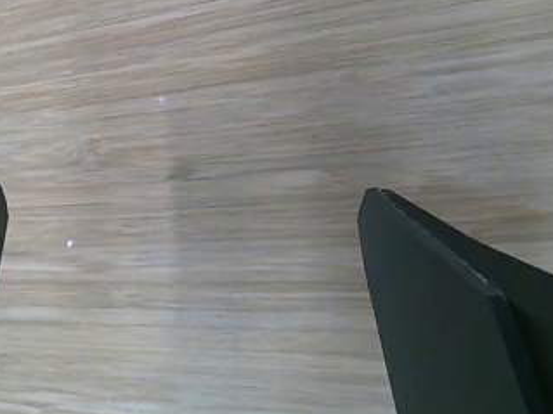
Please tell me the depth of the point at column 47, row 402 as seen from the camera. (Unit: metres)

Its depth is about 0.236 m.

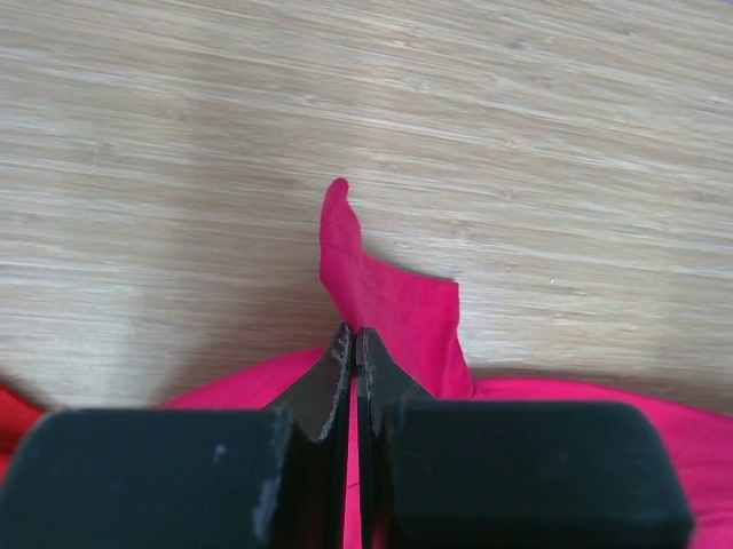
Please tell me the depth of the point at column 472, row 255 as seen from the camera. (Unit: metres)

Its depth is about 0.276 m.

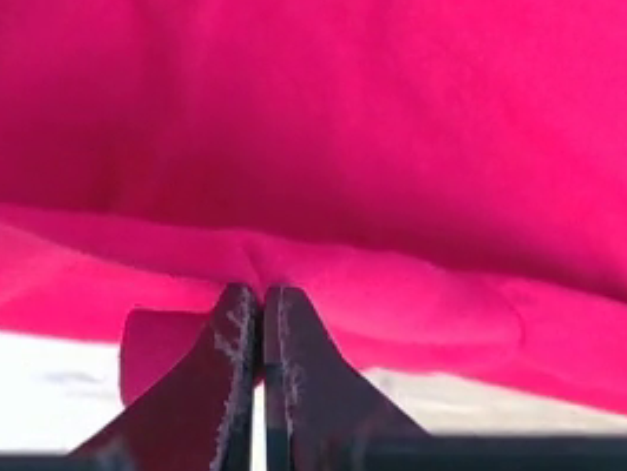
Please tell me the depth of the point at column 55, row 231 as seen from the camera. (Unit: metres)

Its depth is about 0.273 m.

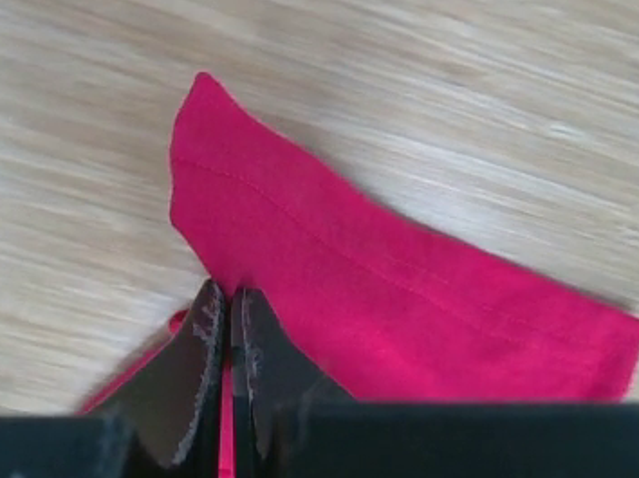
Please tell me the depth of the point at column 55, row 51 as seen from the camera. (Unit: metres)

Its depth is about 0.178 m.

